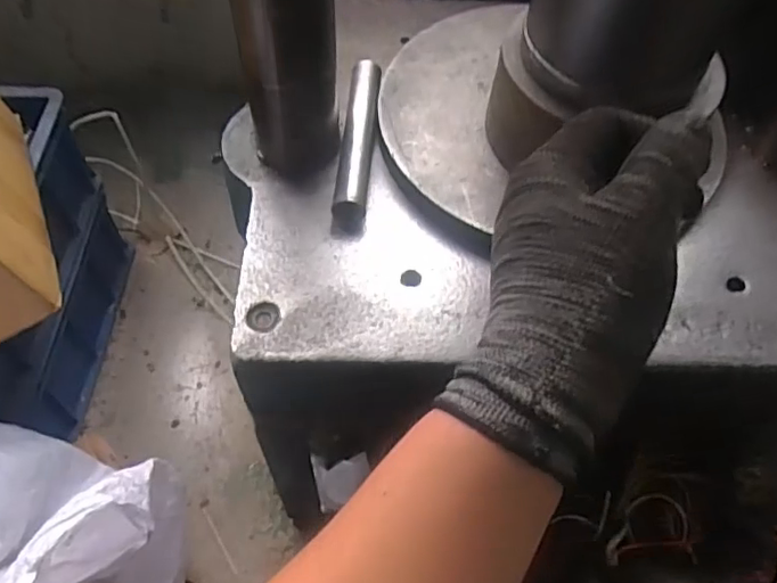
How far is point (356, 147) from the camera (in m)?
0.478
